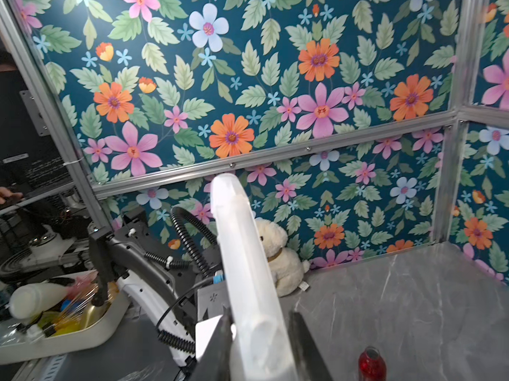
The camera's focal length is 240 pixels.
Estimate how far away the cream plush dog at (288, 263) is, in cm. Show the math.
True size ≈ 18.7 cm
Edge pixels: (276, 224), (296, 287)
Apparent size = sqrt((296 - 276)^2 + (287 - 224)^2) = 66 px
Distance = focal length * true size / apparent size = 240 * 18.7 / 66 = 68.0 cm
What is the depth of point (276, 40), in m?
0.573
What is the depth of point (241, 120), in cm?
63.0
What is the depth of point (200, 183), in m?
0.687
